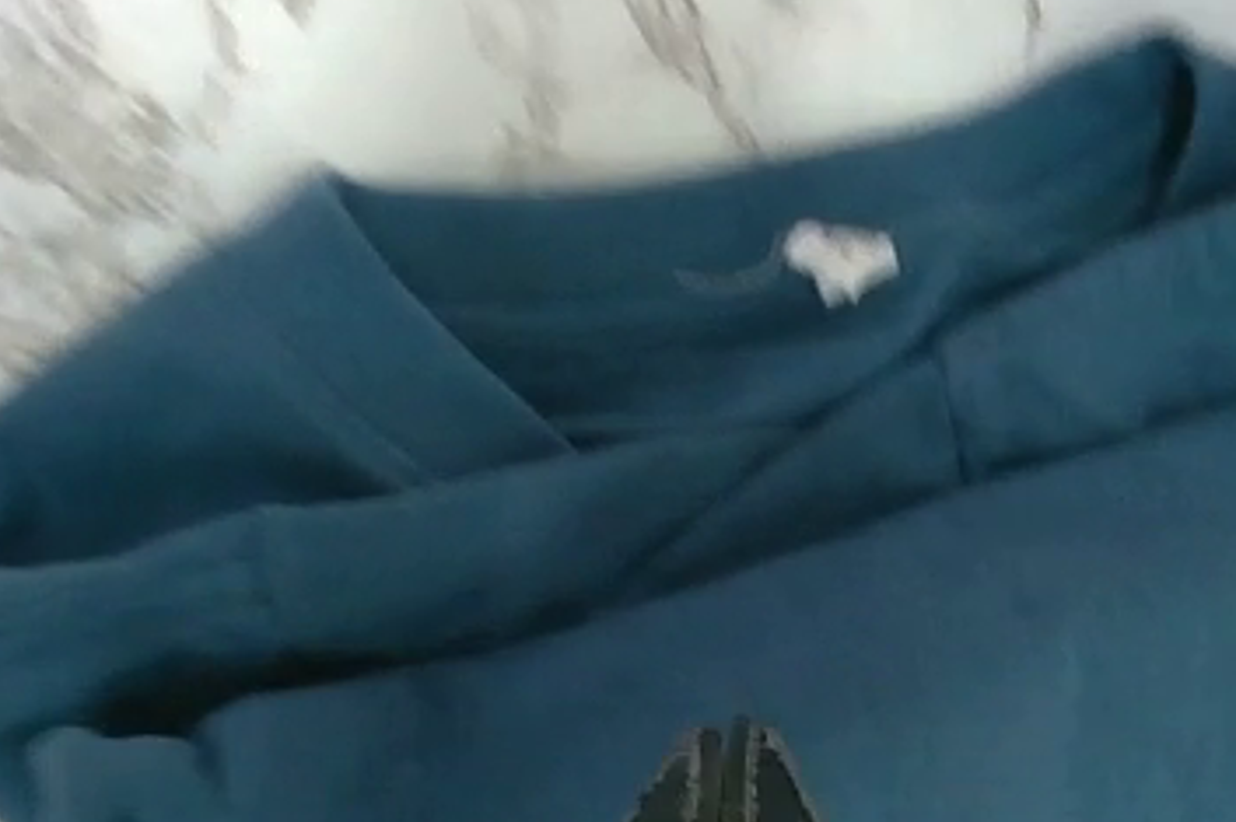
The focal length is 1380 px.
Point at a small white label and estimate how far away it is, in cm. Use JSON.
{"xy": [845, 257], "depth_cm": 23.7}
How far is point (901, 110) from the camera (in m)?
0.25
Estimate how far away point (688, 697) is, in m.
0.22
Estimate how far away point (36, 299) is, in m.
0.21
